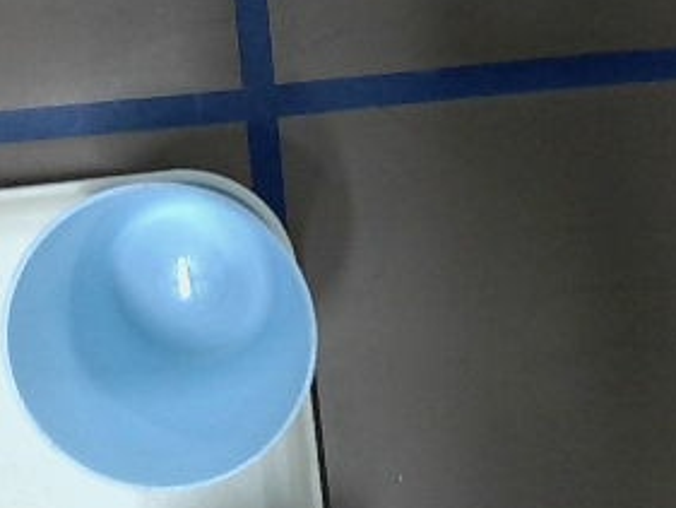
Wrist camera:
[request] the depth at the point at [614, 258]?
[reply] I'd estimate 35.7 cm.
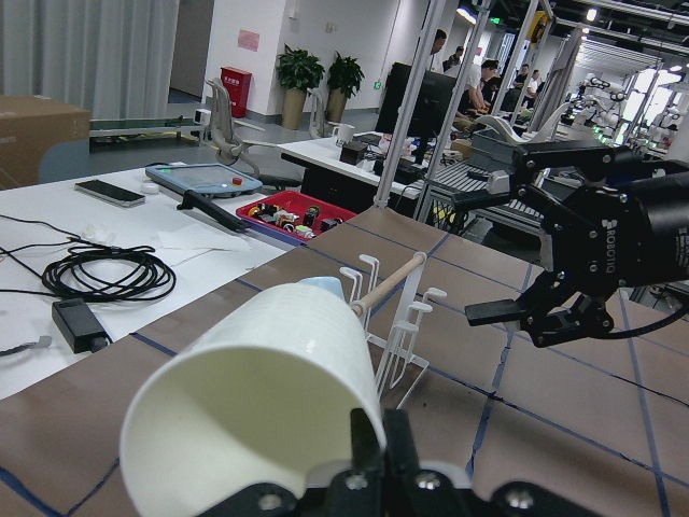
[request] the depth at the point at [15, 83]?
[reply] I'd estimate 323.9 cm.
